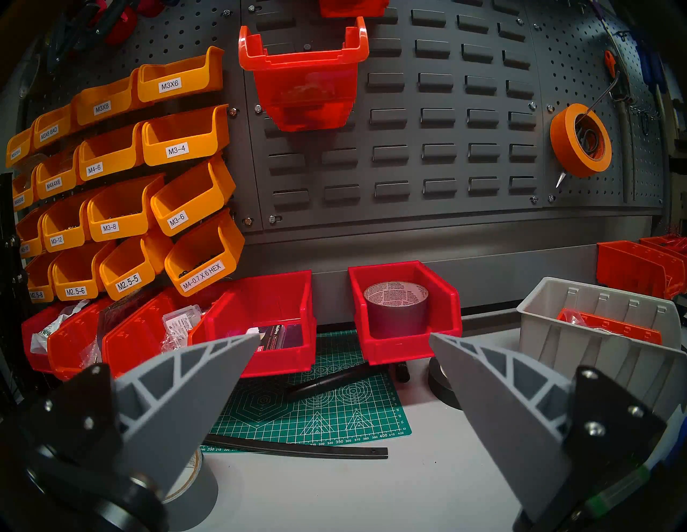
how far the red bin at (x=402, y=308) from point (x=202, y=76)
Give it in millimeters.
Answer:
343mm
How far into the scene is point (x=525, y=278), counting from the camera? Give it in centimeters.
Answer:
40cm
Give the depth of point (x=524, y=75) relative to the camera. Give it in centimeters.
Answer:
34cm
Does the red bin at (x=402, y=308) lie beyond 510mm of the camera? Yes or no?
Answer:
no
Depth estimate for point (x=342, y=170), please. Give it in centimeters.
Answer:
36cm
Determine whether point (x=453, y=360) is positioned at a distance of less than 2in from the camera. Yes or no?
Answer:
no
